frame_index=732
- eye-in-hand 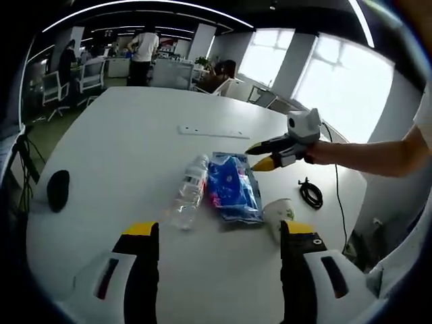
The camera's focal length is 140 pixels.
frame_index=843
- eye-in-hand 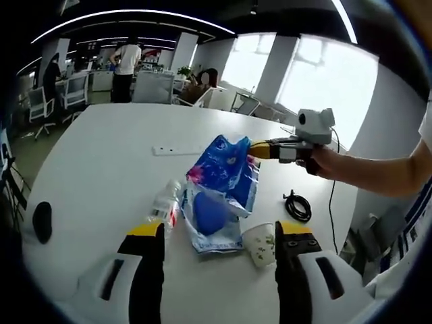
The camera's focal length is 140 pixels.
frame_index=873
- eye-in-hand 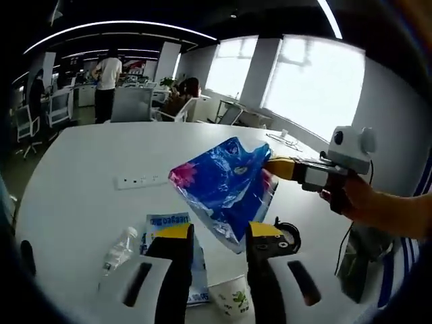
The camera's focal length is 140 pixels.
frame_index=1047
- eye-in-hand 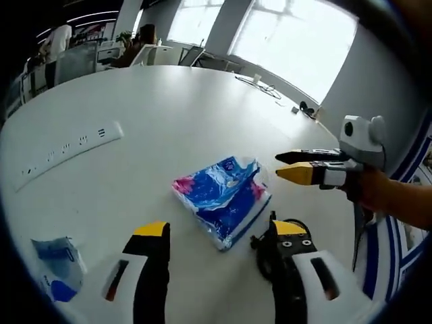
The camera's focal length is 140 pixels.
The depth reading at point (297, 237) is 8cm.
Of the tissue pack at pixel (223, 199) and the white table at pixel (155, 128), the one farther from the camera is the white table.
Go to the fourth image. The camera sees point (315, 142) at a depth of 60cm.
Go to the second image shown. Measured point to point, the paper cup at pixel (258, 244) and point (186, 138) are 48cm apart.
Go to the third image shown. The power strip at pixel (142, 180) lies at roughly 40cm from the camera.
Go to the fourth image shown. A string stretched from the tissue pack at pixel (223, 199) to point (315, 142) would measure 65cm.
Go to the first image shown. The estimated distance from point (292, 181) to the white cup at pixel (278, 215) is 24cm.
